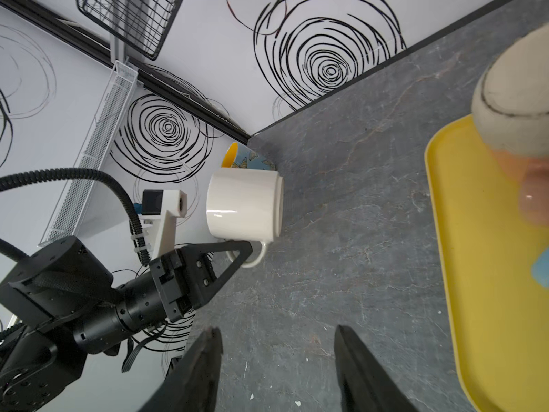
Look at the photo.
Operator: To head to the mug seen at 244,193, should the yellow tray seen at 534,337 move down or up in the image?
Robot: Up.
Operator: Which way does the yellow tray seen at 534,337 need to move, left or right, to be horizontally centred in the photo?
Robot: Left.
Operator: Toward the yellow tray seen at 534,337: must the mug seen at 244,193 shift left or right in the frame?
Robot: Right.
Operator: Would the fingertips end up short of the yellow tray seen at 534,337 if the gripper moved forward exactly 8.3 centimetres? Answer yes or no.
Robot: No.
